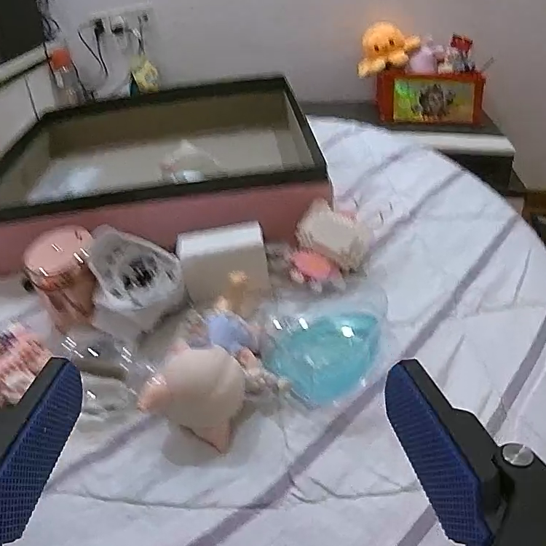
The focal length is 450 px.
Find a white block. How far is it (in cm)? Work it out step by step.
Position in the image: (209, 255)
Endpoints: (182, 272), (266, 257)
Size in the image = √((266 − 182)² + (272 − 257)²) = 85 px
Physical size ≈ 4.9 cm
Distance from the camera = focal length × physical size / size in the image = 450 × 4.9 / 85 = 25.9 cm
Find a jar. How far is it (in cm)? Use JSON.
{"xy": [59, 271], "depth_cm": 23.8}
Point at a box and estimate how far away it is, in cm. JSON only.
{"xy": [407, 97], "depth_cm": 119.3}
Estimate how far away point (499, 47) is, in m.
1.21
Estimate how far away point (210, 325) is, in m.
0.22
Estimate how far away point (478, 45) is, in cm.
122.8
